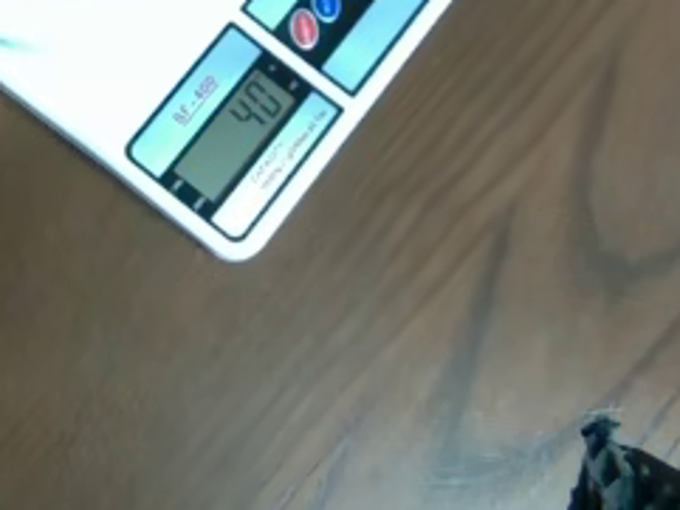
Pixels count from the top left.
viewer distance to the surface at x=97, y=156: 33 centimeters.
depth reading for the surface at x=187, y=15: 34 centimeters.
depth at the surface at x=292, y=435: 34 centimeters.
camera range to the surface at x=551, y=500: 35 centimeters.
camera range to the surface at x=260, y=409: 34 centimeters.
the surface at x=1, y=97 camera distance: 34 centimeters.
